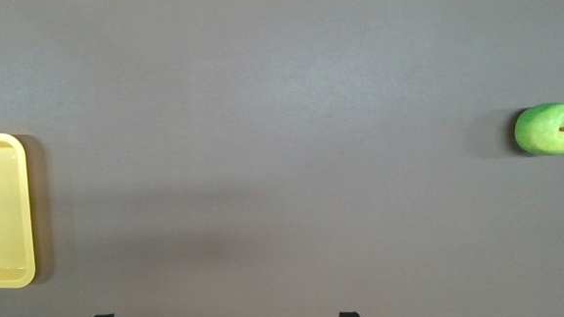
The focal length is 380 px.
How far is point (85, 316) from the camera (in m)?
0.676
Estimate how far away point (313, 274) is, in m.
0.652
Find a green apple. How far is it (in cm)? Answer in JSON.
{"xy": [538, 132], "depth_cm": 55.0}
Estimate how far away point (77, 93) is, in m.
0.622
